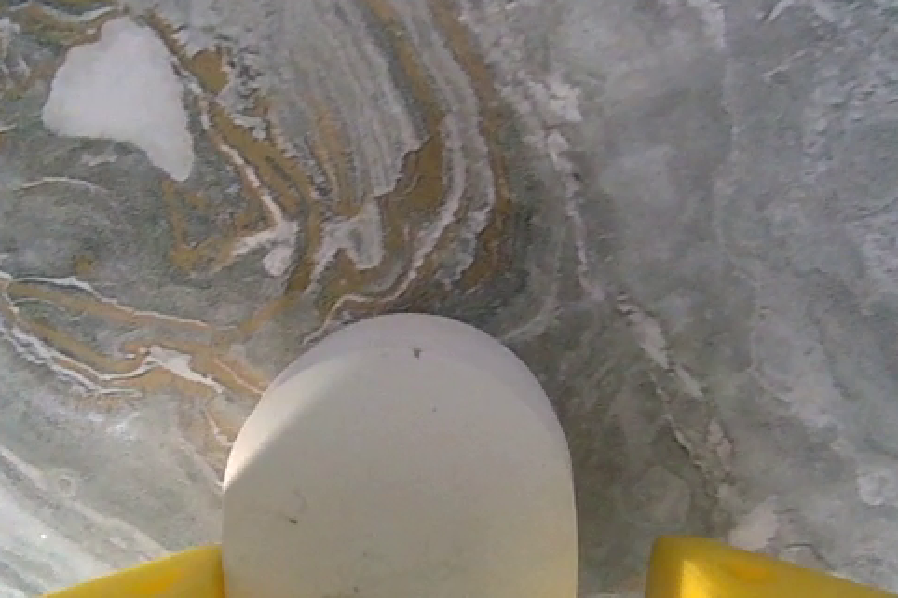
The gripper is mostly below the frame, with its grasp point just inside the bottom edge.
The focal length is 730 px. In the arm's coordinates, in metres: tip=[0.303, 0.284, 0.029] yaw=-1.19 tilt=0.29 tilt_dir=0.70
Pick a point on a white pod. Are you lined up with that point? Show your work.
White pod: pixel (403, 552)
Going straight down, the gripper lands at: (448, 576)
Gap right in the image ≈ -0.003 m
Gap up in the image ≈ 0.011 m
Image right, in the arm's axes = (cos(yaw), sin(yaw)) = (cos(-1.19), sin(-1.19)) = (0.372, -0.928)
Image up, in the arm's axes = (-sin(yaw), cos(yaw)) = (0.928, 0.372)
Move = gap right × image right + gap up × image up = -0.003 × (0.372, -0.928) + 0.011 × (0.928, 0.372) = (0.009, 0.007) m
New position = tip + move = (0.303, 0.284) + (0.009, 0.007) = (0.312, 0.291) m
Length of the move = √(0.009² + 0.007²) = 0.011 m
Lined up (within 0.02 m)? 0.011 < 0.02, so yes
